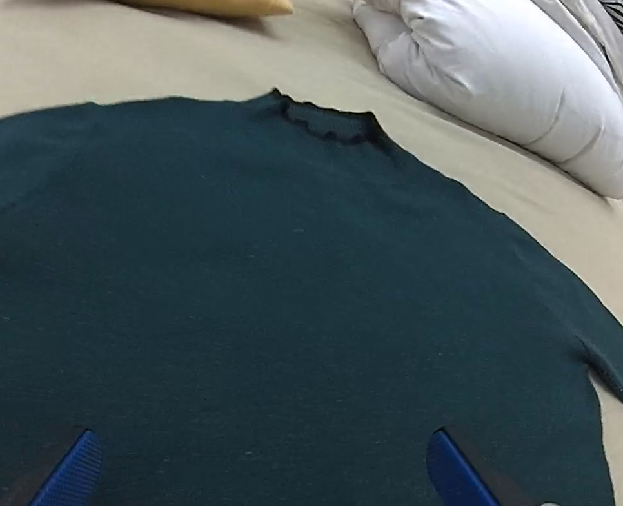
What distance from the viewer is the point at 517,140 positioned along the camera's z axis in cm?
55.7

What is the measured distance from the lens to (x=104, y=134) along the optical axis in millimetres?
236

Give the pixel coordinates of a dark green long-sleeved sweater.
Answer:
(237, 280)

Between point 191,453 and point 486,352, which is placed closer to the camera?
point 191,453

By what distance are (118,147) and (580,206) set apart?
67.1 cm

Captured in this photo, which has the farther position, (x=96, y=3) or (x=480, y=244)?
(x=96, y=3)

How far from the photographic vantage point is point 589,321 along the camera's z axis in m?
0.337

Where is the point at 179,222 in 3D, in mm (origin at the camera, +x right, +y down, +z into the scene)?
(-73, -18, 210)

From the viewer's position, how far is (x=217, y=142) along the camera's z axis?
0.888 feet

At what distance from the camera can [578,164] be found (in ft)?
1.915

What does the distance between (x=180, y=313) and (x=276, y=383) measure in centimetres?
5.6

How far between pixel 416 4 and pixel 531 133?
0.255m

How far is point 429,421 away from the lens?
188 millimetres

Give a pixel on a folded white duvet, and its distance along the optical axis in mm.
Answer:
(488, 55), 428 mm

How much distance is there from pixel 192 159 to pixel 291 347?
0.143 m

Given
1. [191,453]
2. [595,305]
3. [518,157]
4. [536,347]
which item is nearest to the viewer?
[191,453]

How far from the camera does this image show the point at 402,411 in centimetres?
18.6

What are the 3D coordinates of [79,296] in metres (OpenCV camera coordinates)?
(-0.106, 0.017, 0.158)

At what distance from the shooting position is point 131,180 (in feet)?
0.711
